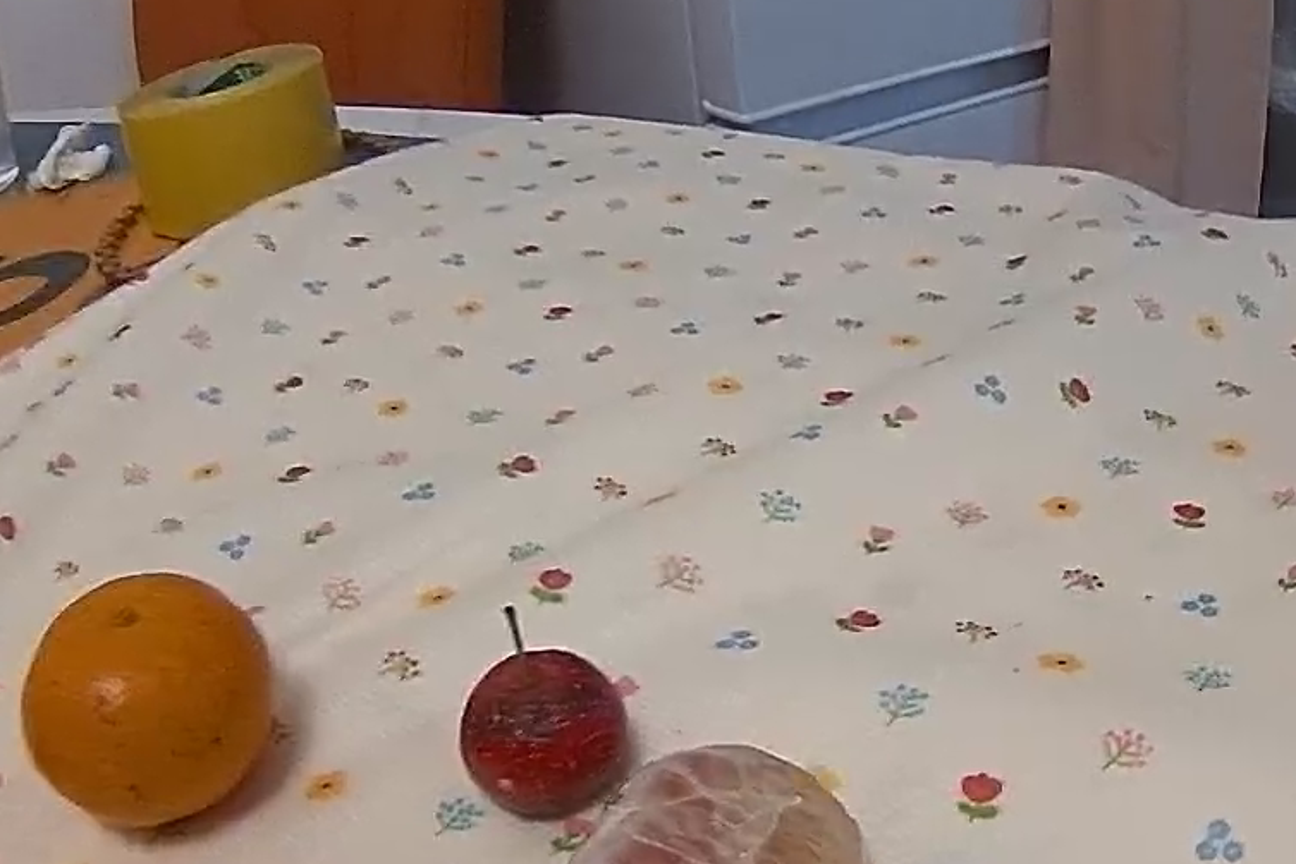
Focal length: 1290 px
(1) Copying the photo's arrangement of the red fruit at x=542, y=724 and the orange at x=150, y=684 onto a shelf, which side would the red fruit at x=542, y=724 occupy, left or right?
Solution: right
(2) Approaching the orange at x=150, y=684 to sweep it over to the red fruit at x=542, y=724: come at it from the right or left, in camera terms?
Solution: left
